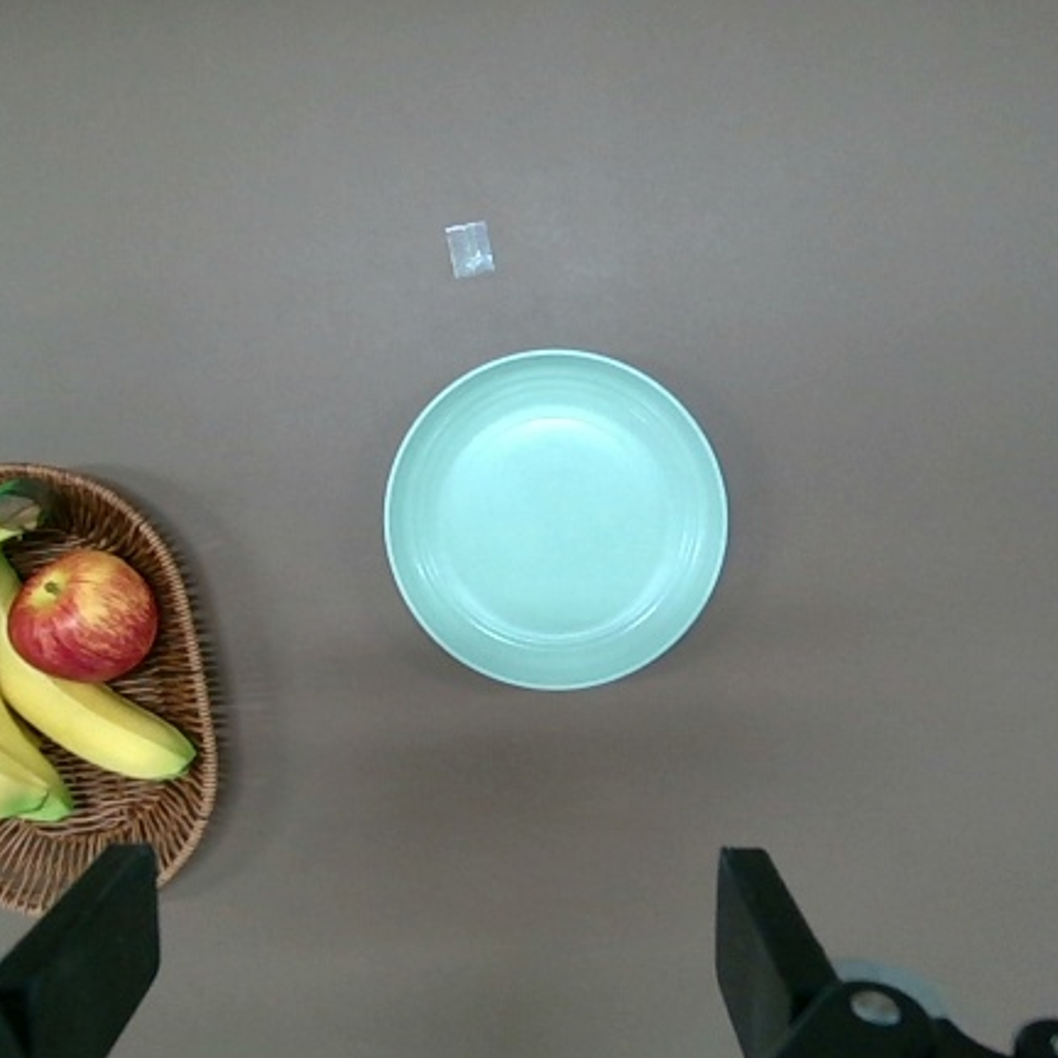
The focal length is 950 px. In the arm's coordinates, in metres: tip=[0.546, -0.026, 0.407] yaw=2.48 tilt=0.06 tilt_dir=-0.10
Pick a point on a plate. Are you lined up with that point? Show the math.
Plate: at (554, 503)
Where the gripper would land: (519, 529)
Gap right in the picture ≈ 0.021 m
Gap up in the picture ≈ 0.015 m
Picture right, in the arm's axes = (cos(yaw), sin(yaw)) = (cos(2.48), sin(2.48)) = (-0.789, 0.614)
Picture up, in the arm's axes = (-sin(yaw), cos(yaw)) = (-0.614, -0.789)
Move = gap right × picture right + gap up × picture up = 0.021 × (-0.789, 0.614) + 0.015 × (-0.614, -0.789) = (-0.026, 0.001) m
New position = tip + move = (0.546, -0.026) + (-0.026, 0.001) = (0.520, -0.025) m
Length of the move = √((-0.026)² + 0.001²) = 0.026 m
Lined up (within 0.02 m)? 0.026 ≥ 0.02, so no
